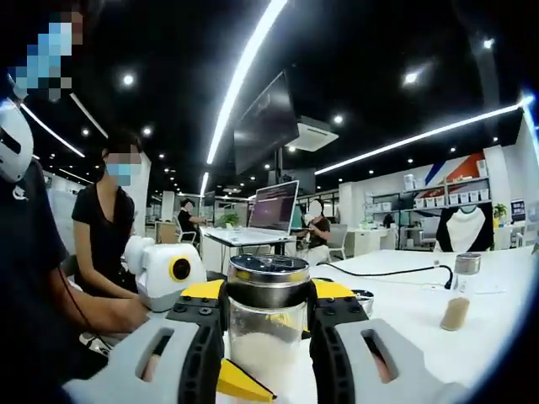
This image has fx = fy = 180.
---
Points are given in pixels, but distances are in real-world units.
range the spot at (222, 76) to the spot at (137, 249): 2.80 meters
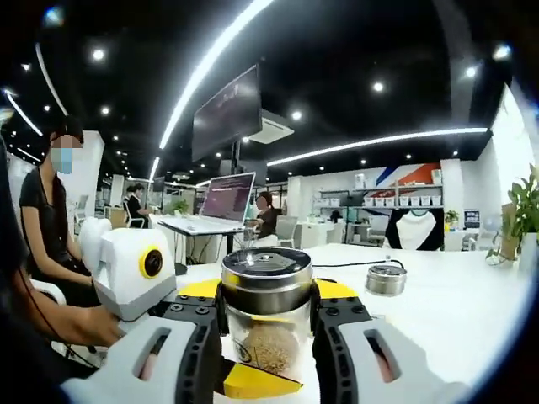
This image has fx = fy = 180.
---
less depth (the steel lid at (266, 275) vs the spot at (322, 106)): The steel lid at (266, 275)
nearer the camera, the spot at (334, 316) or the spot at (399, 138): The spot at (334, 316)
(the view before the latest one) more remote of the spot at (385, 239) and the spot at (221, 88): The spot at (385, 239)
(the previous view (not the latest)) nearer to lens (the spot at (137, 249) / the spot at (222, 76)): The spot at (137, 249)
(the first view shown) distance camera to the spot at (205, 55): 1.64 meters
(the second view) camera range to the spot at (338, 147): 3.84 meters
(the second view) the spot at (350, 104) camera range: 2.67 meters
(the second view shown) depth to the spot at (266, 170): 2.18 meters
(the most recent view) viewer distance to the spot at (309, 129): 3.82 meters
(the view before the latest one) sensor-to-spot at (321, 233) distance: 2.22 meters
